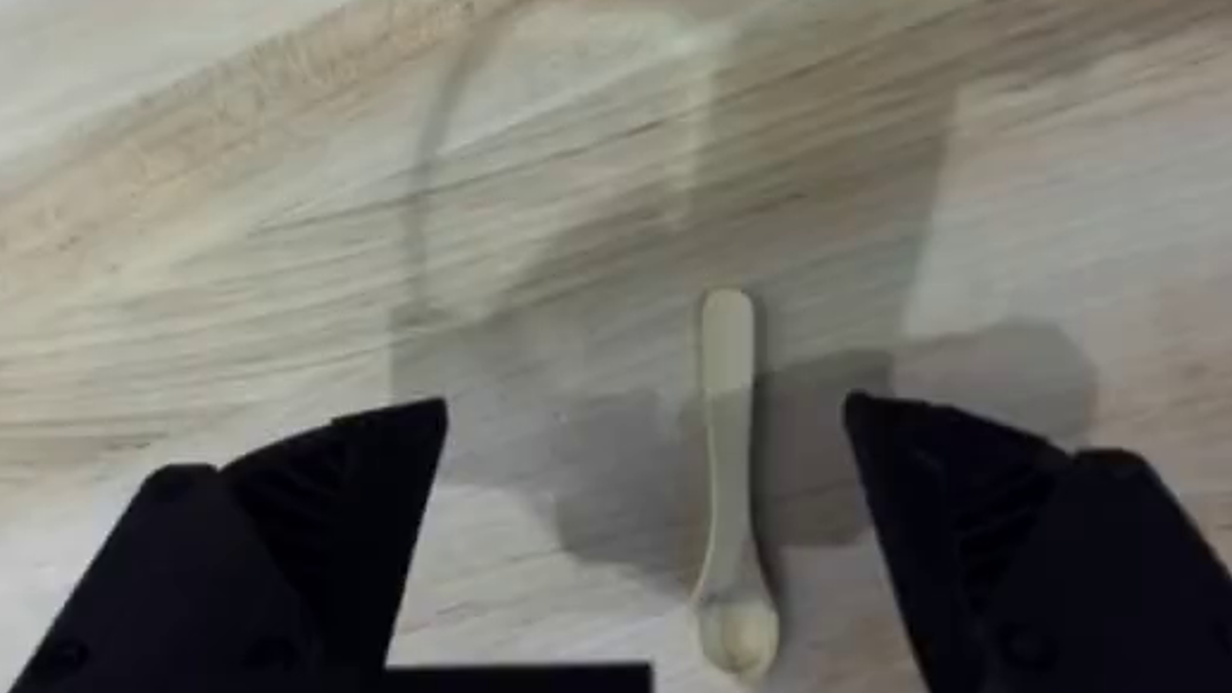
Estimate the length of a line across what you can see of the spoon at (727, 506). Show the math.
Real span ≈ 10.9 cm
Endpoints: (711, 292), (741, 679)
Apparent span = √((741 - 711)² + (679 - 292)²) = 388 px
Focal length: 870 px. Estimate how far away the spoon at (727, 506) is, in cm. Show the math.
Depth = focal length · real span / apparent span = 870 · 10.9 / 388 = 24.4 cm
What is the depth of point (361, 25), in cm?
23.0
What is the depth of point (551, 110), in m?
0.227
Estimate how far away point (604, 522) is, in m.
0.245
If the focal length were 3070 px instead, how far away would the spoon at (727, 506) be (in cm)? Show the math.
Depth = focal length · real span / apparent span = 3070 · 10.9 / 388 = 86.2 cm
